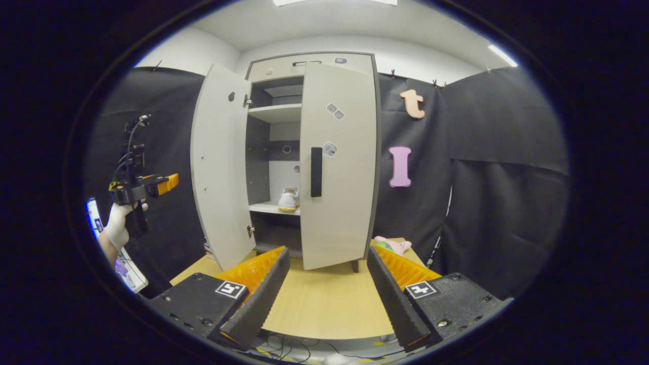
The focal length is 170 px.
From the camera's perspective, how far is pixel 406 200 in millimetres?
1052

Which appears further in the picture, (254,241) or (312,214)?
(254,241)

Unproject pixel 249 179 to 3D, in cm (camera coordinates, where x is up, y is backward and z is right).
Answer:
(3.5, -61.8, -31.9)

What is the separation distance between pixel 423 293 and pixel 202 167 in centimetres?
50.2

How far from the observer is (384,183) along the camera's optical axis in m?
1.032

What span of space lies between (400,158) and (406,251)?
67.5 cm

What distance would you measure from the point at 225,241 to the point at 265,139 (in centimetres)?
56.7

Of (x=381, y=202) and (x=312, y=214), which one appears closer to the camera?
(x=312, y=214)

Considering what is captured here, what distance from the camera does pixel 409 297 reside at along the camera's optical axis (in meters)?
0.062

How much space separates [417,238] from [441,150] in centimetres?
79.8

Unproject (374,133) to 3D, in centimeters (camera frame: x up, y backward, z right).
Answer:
(20.2, -49.7, 15.9)

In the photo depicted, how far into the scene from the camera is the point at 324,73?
41.1 centimetres

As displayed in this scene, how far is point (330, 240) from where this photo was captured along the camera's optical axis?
545 millimetres

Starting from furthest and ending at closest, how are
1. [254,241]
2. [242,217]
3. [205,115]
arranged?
[254,241]
[242,217]
[205,115]

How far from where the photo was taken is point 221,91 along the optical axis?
0.340 metres

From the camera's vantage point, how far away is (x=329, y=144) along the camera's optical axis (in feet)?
1.563

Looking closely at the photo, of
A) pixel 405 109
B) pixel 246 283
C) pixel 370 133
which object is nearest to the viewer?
pixel 246 283

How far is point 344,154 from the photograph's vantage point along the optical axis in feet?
1.617

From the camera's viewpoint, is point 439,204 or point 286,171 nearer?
point 286,171

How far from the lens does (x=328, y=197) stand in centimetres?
51.3

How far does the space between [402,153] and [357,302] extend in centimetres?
98.0

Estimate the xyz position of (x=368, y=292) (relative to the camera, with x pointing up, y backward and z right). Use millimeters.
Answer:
(-460, -484, 160)

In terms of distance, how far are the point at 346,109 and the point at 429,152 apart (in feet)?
2.794
